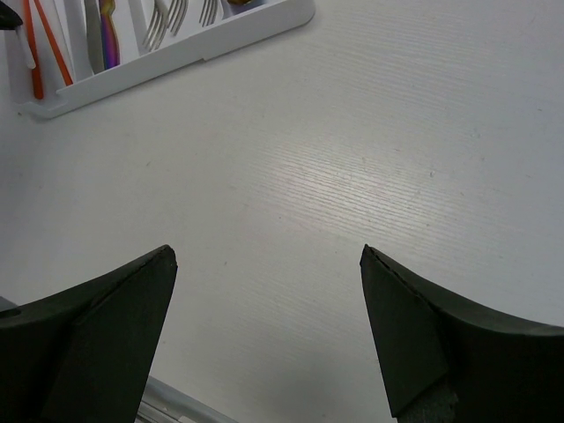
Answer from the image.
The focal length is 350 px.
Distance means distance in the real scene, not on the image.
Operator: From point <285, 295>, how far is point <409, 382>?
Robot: about 24.3 centimeters
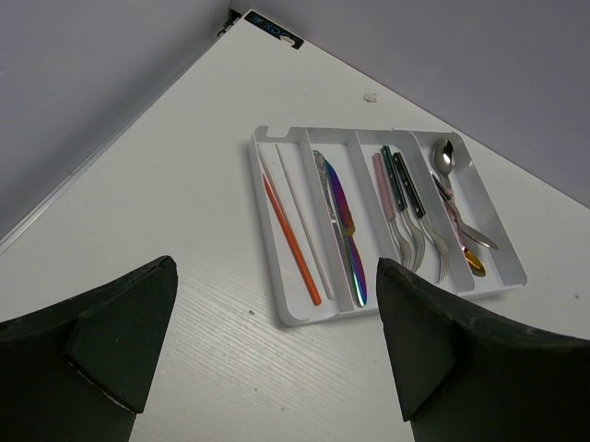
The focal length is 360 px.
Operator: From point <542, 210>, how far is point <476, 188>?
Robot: about 17.1 centimeters
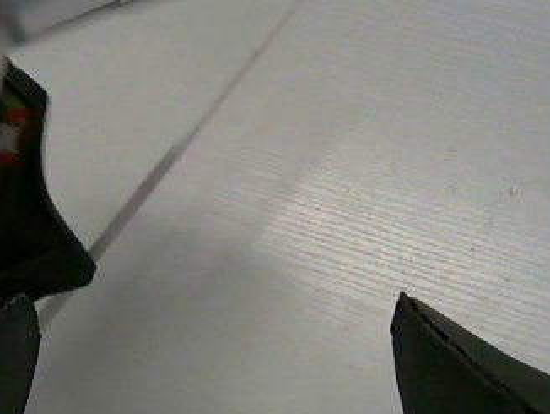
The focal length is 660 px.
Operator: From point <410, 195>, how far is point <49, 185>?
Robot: about 22.2 centimeters
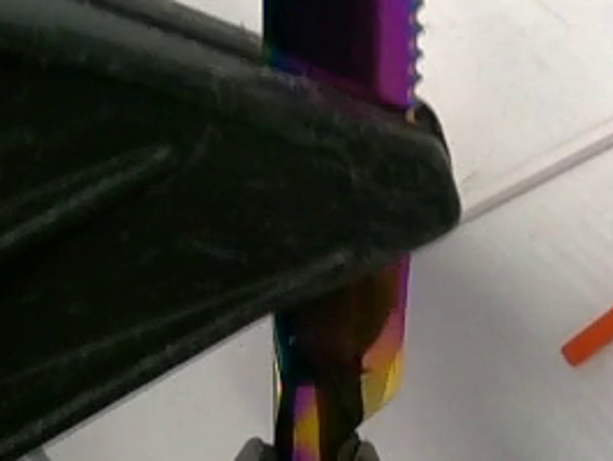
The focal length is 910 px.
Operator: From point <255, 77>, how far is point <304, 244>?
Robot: about 2.0 centimeters
